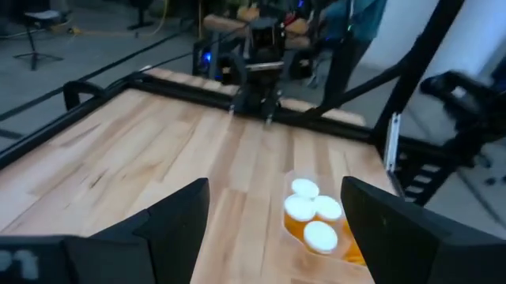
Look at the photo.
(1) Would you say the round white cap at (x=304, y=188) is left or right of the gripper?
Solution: Right.
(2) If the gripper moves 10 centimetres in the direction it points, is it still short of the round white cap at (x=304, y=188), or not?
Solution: Yep.
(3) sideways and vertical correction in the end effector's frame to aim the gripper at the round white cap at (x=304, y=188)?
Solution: Right by 7.0 centimetres, then down by 15.4 centimetres.
